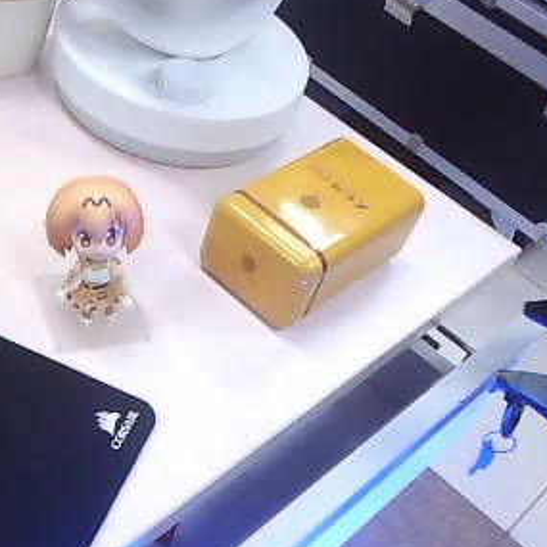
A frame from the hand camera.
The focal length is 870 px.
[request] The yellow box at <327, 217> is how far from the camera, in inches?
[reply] 22.1in
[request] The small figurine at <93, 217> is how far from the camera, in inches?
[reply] 18.7in
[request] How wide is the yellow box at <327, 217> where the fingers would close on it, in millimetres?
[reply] 89mm
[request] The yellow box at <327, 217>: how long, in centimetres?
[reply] 14.4cm
